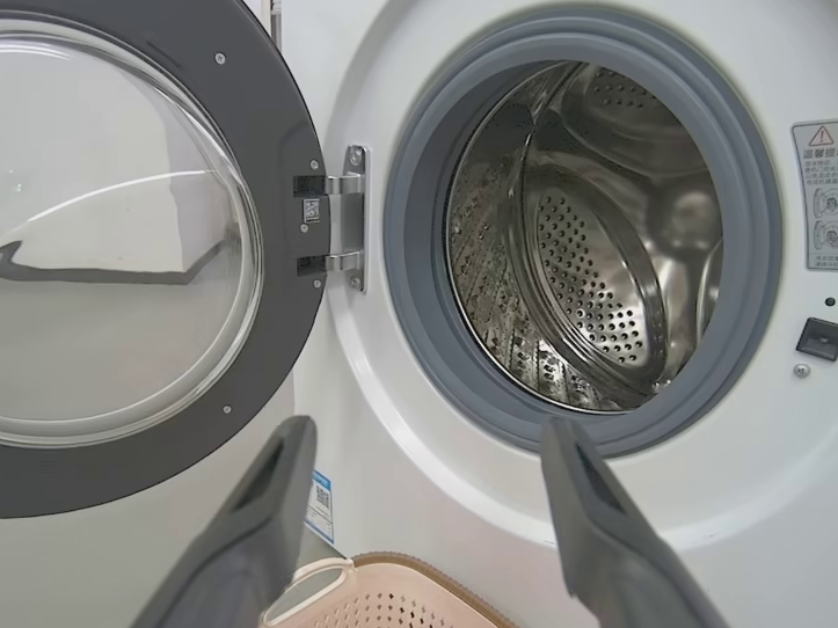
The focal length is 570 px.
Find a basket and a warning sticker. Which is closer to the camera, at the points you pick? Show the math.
Basket: pixel (392, 610), depth ≈ 58.2 cm
Warning sticker: pixel (820, 137), depth ≈ 29.3 cm
Compare the depths: 29.3 < 58.2
Closer to the camera: warning sticker
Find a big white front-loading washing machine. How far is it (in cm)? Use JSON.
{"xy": [742, 154], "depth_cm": 31.9}
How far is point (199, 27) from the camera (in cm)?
41.1
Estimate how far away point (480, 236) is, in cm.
70.5
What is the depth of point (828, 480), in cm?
32.0
